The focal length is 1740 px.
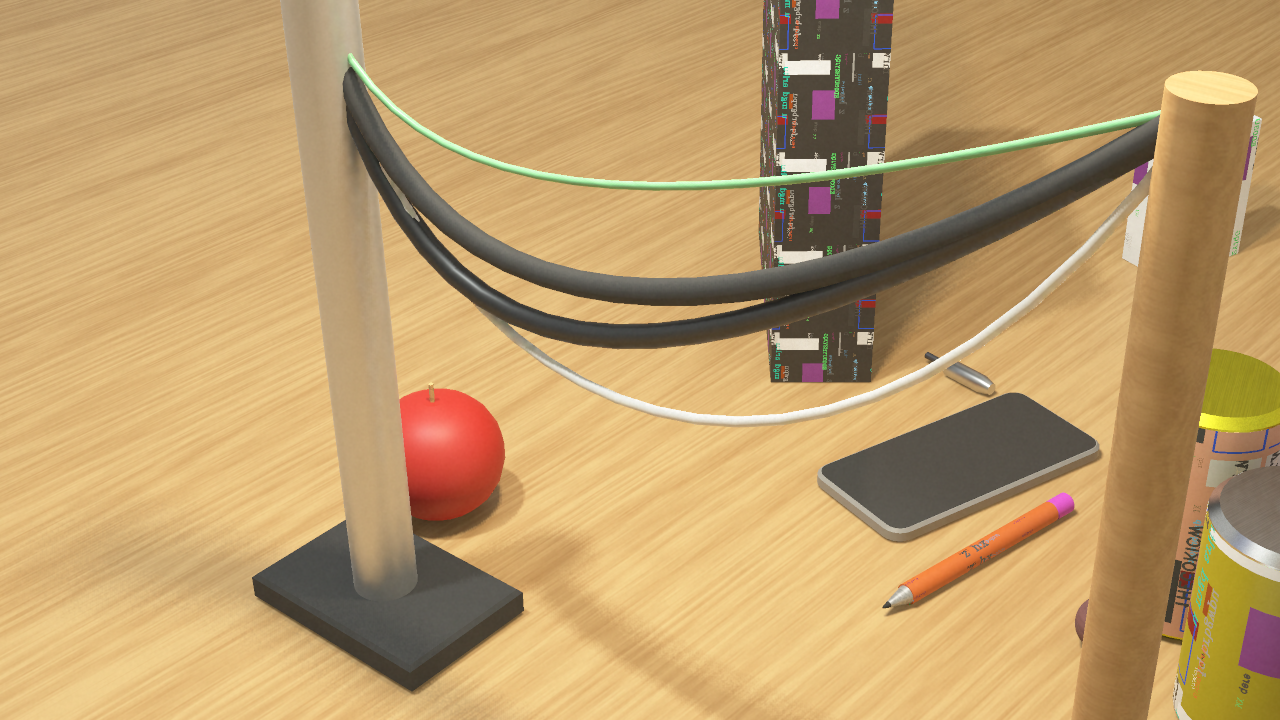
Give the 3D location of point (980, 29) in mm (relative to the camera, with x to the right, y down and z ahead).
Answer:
(290, -282, 1485)

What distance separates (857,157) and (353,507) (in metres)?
0.33

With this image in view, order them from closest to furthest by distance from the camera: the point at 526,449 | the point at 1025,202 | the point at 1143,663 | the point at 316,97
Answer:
the point at 1025,202
the point at 1143,663
the point at 316,97
the point at 526,449

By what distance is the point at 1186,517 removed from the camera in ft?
2.50

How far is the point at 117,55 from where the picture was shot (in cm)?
146.5

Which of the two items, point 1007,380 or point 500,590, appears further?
point 1007,380

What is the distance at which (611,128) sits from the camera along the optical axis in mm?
1315

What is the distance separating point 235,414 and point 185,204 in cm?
28.8

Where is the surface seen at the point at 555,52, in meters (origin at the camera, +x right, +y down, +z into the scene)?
(-0.071, -0.257, 1.454)

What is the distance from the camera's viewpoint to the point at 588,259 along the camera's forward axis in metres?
1.13

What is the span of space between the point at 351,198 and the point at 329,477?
0.26 meters

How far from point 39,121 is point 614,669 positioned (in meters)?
0.79

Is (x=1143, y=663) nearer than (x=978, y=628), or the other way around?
(x=1143, y=663)

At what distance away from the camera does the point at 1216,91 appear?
448 millimetres

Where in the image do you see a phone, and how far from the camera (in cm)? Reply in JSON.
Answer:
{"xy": [956, 465], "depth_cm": 90.8}

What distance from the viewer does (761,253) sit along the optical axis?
1.11 m

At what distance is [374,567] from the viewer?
0.80 meters

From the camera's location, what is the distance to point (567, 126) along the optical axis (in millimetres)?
1320
